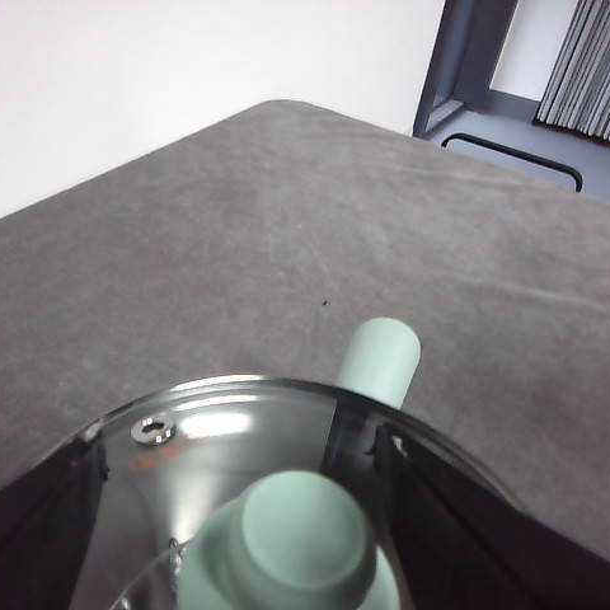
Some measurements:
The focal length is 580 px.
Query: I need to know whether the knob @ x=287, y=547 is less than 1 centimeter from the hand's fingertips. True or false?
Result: False
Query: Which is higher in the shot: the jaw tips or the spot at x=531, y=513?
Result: The jaw tips
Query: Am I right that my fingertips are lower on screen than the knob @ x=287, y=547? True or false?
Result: False
